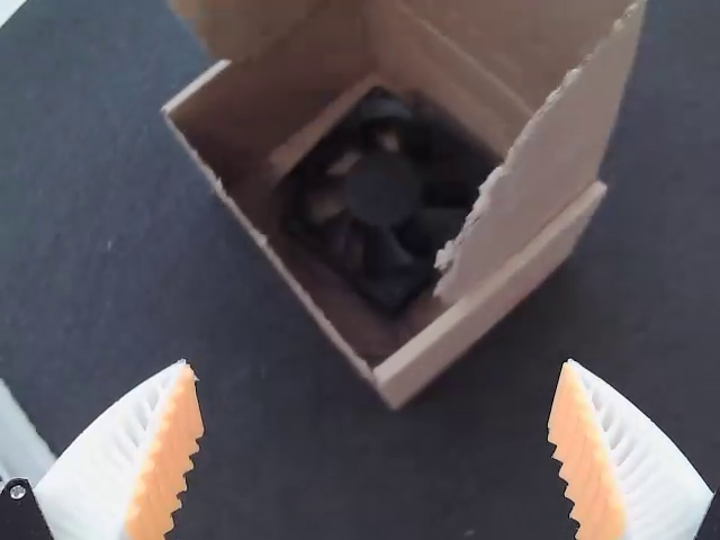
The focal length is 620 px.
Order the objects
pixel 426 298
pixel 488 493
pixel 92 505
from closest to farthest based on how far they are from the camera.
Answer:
pixel 92 505 → pixel 488 493 → pixel 426 298

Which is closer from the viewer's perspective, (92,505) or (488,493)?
(92,505)

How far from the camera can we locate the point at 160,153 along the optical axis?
1.252ft

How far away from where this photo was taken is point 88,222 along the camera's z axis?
1.224 ft

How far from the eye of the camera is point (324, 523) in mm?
301

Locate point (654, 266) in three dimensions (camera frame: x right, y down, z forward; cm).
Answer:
(16.4, -1.0, 32.2)

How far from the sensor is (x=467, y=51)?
286 millimetres

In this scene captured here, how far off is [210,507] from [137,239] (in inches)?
6.71

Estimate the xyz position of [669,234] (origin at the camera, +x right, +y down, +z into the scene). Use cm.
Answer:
(17.8, -2.9, 32.6)

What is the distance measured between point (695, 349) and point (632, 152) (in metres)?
0.126

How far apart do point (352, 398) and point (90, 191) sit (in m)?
0.227

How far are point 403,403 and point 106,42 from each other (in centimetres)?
36.5

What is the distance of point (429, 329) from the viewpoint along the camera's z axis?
0.236 meters

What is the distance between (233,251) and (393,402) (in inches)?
5.23

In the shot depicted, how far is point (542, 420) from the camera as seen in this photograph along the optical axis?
1.001 ft

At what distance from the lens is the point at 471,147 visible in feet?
1.108

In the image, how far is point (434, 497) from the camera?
0.299m

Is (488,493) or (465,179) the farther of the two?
(465,179)

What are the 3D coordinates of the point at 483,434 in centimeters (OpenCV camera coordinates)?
(5.9, 7.8, 30.7)

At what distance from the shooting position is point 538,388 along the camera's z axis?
31.0cm

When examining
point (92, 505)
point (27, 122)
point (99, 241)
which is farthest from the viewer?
point (27, 122)

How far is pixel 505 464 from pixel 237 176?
8.78 inches

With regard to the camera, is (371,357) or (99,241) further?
(99,241)
